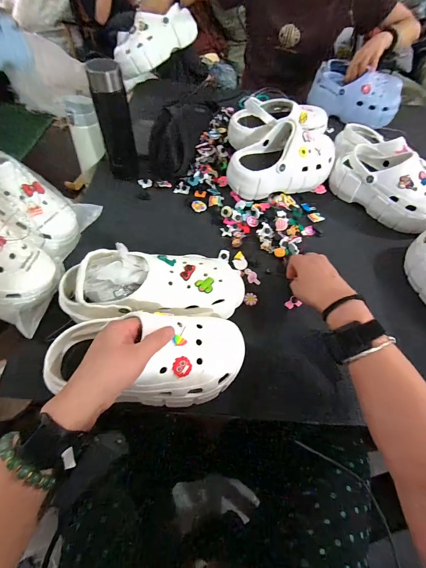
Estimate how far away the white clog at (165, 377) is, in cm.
34.9
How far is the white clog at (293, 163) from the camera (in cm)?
61.3
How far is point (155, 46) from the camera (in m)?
0.760
